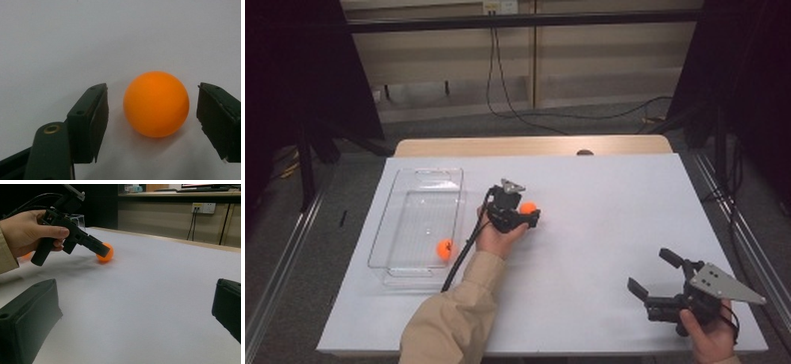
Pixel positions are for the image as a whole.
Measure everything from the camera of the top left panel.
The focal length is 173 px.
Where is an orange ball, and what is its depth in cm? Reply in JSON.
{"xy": [156, 104], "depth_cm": 9.3}
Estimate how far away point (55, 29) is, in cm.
16.4
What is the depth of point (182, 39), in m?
0.17
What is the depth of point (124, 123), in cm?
12.1
